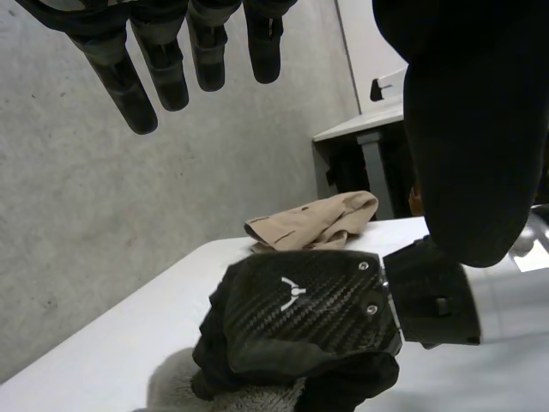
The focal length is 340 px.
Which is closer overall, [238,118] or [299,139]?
[238,118]

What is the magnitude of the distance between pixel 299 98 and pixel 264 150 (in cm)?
51.5

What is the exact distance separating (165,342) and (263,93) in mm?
1127

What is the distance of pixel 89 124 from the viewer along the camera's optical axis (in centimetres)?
72.3

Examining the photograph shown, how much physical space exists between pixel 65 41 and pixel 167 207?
0.423 m

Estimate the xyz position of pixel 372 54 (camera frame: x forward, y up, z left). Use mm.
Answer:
(2461, 1135, -715)

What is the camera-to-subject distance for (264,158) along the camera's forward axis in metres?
1.342

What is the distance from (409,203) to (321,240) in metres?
1.452

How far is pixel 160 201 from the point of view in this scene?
2.843 feet

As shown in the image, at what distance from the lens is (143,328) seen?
0.577m

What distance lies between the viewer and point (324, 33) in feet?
7.192

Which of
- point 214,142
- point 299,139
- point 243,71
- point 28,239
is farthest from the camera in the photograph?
point 299,139

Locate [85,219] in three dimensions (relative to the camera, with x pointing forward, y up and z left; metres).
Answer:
(0.691, -0.021, 0.392)

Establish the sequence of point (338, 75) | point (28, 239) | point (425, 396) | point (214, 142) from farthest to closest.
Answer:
point (338, 75) → point (214, 142) → point (28, 239) → point (425, 396)

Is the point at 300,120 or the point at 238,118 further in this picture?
the point at 300,120

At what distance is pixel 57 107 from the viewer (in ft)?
2.194

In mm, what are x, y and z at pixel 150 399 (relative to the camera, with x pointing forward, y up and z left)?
(397, -227, 148)

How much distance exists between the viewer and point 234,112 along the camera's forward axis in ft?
3.922

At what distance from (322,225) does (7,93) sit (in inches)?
24.34

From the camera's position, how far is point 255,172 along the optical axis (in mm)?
1267

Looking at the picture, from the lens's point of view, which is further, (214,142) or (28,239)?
(214,142)

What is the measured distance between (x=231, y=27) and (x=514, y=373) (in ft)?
4.302

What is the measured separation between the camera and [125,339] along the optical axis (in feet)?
1.839
